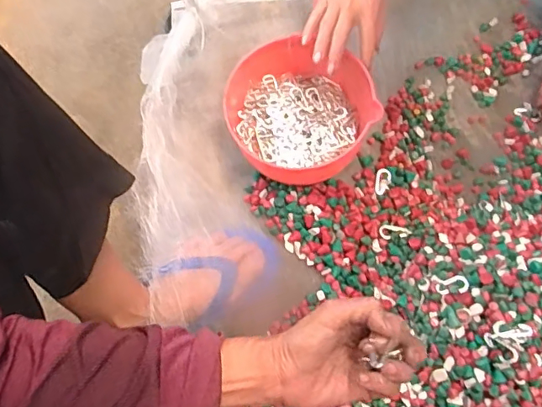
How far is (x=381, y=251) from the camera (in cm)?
62.3

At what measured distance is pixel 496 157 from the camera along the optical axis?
0.684 metres

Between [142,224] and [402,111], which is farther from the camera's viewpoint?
[402,111]

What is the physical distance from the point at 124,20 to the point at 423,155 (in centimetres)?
63.0

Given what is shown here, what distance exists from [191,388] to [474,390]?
1.085 ft

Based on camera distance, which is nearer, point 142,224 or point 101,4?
point 142,224

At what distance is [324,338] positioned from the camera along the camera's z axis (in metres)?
0.370

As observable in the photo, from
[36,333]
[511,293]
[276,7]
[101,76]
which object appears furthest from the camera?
[101,76]

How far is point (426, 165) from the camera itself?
2.230 ft

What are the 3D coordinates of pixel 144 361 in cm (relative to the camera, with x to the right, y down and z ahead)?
(-8.8, 11.0, 35.3)

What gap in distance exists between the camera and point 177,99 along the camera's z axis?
732 millimetres

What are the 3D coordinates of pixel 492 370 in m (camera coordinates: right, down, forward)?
(0.235, 0.177, 0.530)

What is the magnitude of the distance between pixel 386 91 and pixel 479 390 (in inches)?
16.12

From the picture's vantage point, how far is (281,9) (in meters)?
0.777

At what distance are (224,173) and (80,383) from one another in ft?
1.255

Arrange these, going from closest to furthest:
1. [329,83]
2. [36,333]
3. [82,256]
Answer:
[36,333] → [82,256] → [329,83]

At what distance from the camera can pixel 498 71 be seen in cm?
72.3

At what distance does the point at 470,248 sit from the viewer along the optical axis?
0.593 meters

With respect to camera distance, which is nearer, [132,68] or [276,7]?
[276,7]

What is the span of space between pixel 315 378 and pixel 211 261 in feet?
0.823

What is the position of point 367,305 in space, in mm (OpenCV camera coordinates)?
(72, 76, 370)

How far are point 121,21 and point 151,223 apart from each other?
56.0cm

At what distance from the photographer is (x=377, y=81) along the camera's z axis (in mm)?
718
